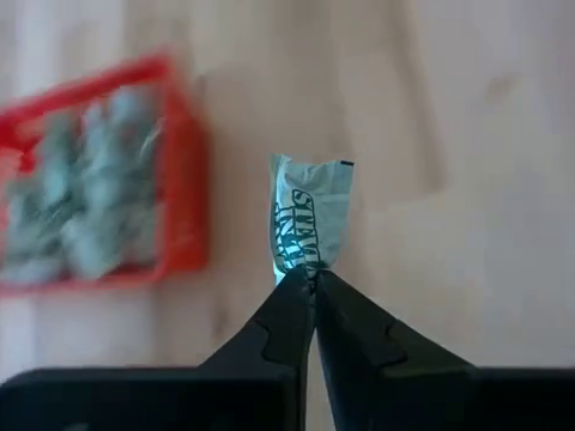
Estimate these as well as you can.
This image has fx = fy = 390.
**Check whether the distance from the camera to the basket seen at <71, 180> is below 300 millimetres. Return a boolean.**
True

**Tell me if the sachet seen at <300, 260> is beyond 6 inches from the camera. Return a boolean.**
False

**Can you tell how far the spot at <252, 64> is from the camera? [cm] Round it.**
24 centimetres.

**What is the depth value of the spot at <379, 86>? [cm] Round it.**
21 centimetres.

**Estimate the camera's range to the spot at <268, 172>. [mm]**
220 millimetres.

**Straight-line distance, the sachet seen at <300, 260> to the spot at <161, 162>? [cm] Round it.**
12 centimetres.

